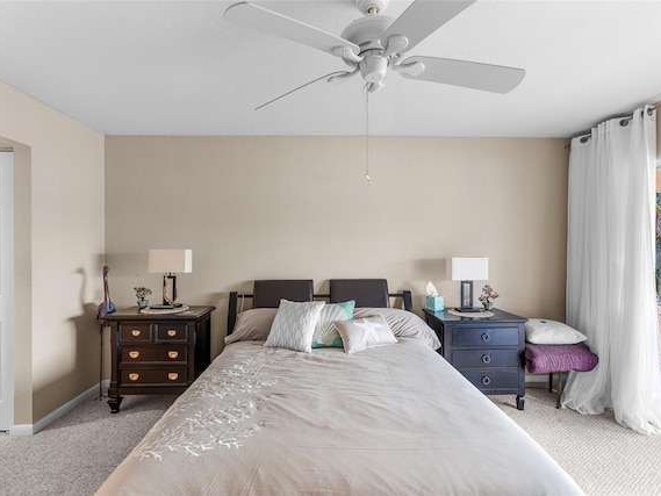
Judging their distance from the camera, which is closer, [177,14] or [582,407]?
[177,14]

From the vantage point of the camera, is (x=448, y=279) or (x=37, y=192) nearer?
(x=37, y=192)

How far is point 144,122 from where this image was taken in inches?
132

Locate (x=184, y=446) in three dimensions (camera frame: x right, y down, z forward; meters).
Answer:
(-0.58, 0.79, 1.42)

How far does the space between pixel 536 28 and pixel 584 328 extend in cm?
278

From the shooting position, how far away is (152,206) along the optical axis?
12.2ft

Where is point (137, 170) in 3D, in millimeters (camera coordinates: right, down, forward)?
(-1992, -804, 3717)

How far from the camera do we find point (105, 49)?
6.96 feet

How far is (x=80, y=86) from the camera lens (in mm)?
2615

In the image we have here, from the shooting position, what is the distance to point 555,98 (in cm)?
279

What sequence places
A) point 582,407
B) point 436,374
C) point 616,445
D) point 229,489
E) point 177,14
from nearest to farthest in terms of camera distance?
point 229,489
point 177,14
point 436,374
point 616,445
point 582,407

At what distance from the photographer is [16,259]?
9.30 feet

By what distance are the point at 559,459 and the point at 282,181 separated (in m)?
3.23

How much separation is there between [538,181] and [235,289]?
337 centimetres

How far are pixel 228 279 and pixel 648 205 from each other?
12.4ft

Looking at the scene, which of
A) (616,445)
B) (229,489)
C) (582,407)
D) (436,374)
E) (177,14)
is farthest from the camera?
(582,407)

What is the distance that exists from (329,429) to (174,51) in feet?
7.37

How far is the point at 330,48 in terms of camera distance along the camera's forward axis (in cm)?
150

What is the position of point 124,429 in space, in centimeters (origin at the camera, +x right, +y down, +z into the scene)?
(-166, 147, 291)

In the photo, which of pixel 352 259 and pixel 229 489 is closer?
pixel 229 489

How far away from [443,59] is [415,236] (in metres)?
2.29

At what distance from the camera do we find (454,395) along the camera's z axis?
187cm

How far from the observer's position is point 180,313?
10.7ft
